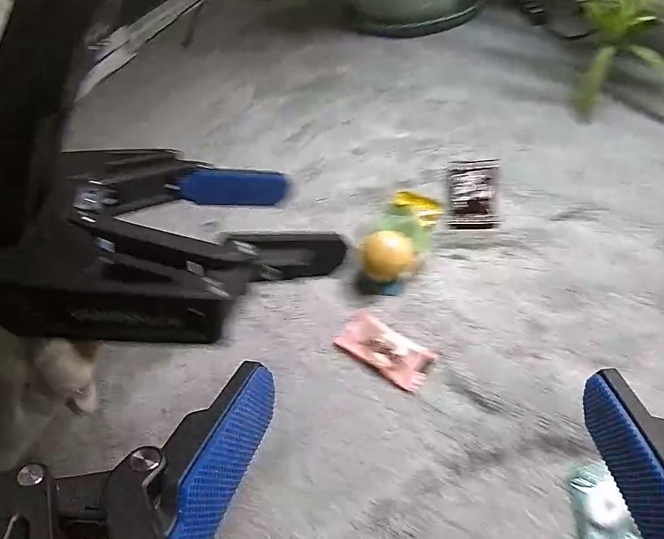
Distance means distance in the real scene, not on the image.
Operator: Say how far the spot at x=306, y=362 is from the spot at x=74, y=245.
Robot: About 5.4 in.
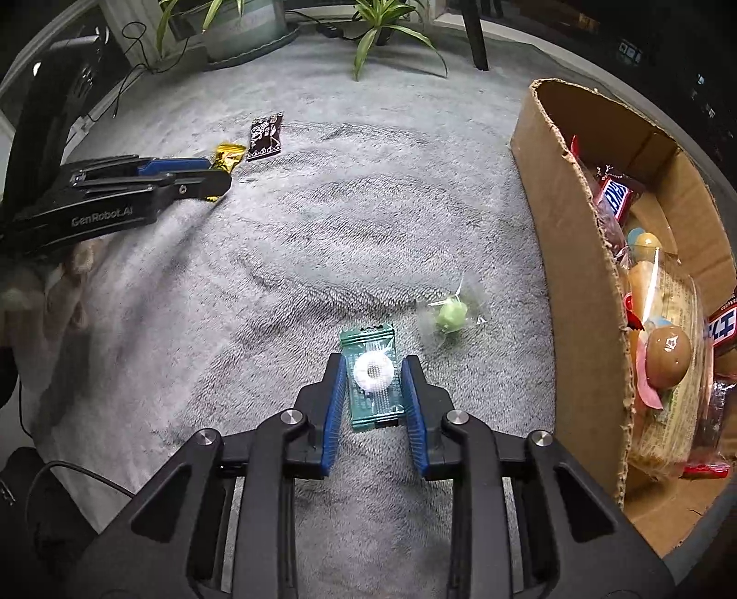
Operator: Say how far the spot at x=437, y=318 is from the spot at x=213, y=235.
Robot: About 5.6 in.
